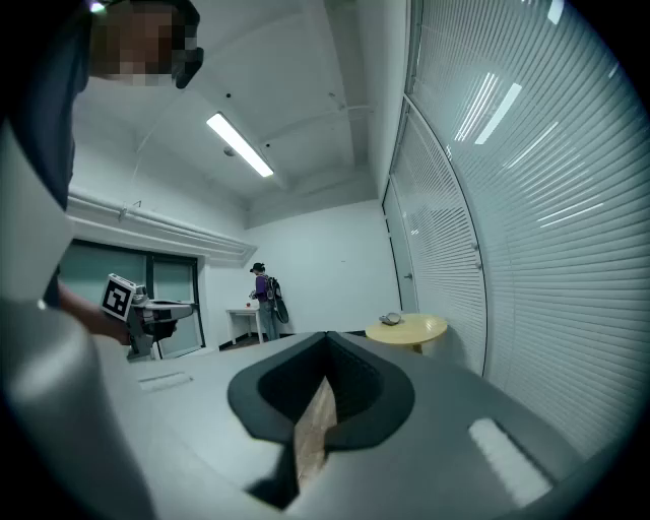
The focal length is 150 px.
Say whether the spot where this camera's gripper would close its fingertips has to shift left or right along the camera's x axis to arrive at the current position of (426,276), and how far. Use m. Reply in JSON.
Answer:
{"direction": "right", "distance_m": 0.970}

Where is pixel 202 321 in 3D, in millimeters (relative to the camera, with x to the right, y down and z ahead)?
(-2300, 1184, 2266)

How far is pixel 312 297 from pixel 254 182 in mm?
2765

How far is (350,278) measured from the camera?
2.737 meters

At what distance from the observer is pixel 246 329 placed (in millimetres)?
3043

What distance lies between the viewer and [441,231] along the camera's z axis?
3.150 feet

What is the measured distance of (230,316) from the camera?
8.772 ft

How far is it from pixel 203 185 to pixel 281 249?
206.4cm

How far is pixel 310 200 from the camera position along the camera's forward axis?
3158mm

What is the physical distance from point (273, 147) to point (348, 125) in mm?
1322

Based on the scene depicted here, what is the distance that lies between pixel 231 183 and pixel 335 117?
249.5 centimetres

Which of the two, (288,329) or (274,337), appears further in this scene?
(288,329)

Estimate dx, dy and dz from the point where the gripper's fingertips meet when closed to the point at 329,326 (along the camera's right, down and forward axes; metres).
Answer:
(0.056, 1.245, 2.636)

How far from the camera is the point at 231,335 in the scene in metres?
2.625

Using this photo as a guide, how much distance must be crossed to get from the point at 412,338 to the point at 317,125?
2697 mm

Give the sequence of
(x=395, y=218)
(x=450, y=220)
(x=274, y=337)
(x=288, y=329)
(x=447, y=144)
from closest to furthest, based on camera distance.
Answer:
1. (x=447, y=144)
2. (x=450, y=220)
3. (x=395, y=218)
4. (x=274, y=337)
5. (x=288, y=329)

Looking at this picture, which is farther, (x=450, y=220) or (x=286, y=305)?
(x=286, y=305)

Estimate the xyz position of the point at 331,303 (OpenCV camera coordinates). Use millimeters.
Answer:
(86, 847, 2779)

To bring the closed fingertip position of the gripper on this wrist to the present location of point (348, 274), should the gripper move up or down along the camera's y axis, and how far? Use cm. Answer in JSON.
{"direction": "down", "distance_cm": 25.9}

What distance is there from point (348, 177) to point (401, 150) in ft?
6.027

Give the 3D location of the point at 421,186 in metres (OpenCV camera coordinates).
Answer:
(0.799, -0.599, 1.106)

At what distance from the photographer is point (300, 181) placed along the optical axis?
327.2cm

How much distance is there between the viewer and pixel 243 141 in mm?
1429

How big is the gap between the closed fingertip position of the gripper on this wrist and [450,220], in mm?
1116

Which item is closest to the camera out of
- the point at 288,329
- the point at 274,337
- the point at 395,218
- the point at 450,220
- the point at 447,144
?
the point at 447,144

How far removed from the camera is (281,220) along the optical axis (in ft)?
10.525
